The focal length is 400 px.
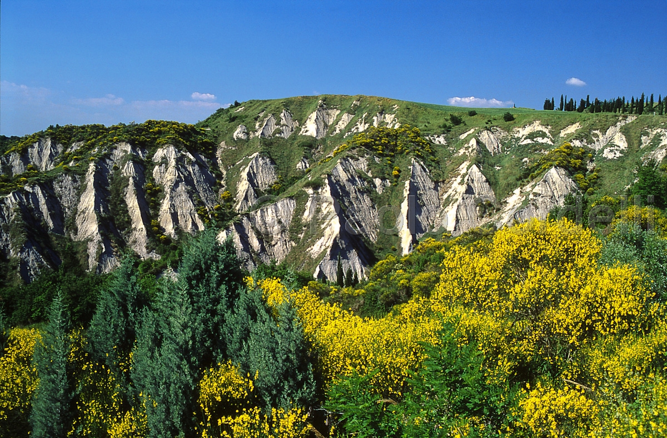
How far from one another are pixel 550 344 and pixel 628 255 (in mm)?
8449

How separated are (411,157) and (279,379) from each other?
6676cm

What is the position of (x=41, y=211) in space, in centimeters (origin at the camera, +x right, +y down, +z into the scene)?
(-4673, -120, 6381)

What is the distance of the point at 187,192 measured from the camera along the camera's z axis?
75.0m

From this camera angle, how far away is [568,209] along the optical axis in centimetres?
5172

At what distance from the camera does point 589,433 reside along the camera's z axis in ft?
37.2

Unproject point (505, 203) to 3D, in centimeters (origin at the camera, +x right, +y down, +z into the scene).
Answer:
(3025, -279, 7000)

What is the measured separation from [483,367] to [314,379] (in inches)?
275

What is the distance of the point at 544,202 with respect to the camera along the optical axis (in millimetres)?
63594

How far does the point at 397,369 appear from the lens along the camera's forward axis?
56.8 feet

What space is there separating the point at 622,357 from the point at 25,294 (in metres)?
52.3

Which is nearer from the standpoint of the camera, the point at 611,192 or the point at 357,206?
the point at 611,192

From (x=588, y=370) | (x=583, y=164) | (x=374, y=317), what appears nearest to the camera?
(x=588, y=370)

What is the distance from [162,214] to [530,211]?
6298cm

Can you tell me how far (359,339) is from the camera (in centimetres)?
1859

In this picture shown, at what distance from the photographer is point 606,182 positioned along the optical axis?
62125mm

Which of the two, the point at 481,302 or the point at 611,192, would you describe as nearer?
the point at 481,302

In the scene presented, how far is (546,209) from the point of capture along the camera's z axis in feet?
207

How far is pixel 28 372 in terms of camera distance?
21.2 metres

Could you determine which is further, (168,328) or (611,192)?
(611,192)

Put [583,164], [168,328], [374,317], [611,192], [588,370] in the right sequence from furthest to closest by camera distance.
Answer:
[583,164], [611,192], [374,317], [168,328], [588,370]

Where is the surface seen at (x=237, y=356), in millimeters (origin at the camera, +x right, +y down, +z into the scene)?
(-4368, 6231, 18031)

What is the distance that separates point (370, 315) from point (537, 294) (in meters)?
21.1
